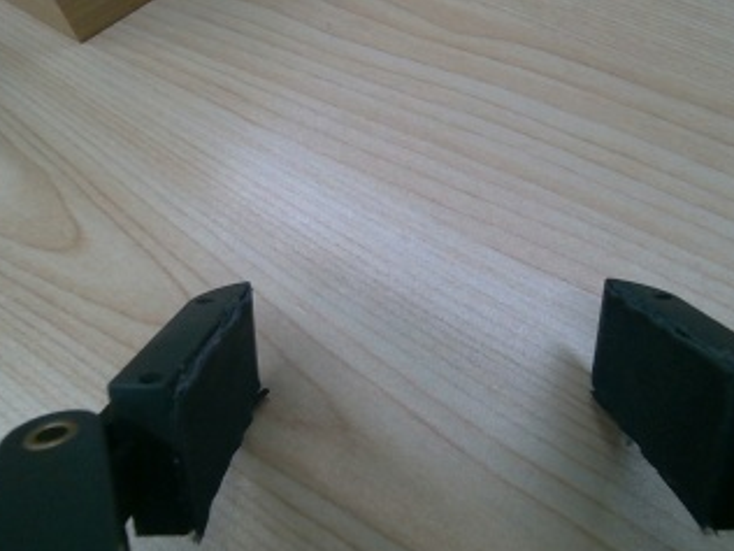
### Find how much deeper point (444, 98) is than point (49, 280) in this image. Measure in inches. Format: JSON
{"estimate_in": 1.0}

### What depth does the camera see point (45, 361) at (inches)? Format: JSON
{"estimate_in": 4.3}

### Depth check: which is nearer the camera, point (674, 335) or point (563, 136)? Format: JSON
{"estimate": "point (674, 335)"}

